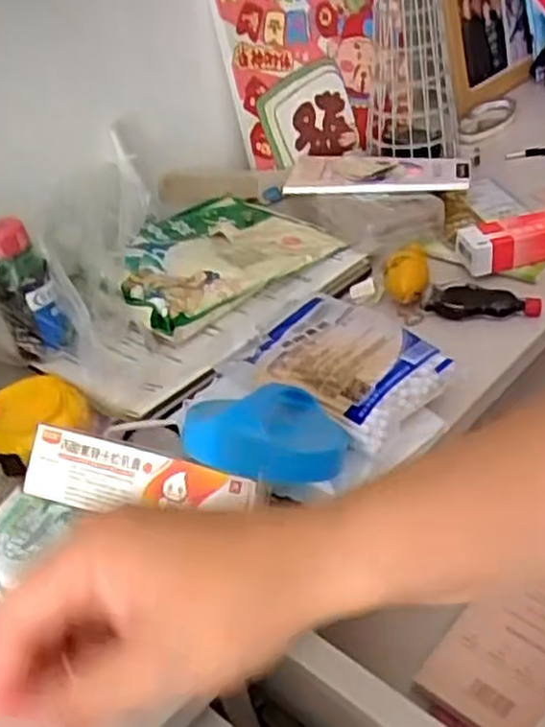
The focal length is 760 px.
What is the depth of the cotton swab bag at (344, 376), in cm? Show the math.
Endpoints: (277, 323), (419, 410)
Actual size ≈ 11.0 cm
Size in the image = sqrt((419 - 277)^2 + (410 - 323)^2) = 167 px
Depth = focal length * actual size / size in the image = 760 * 11.0 / 167 = 50.1 cm
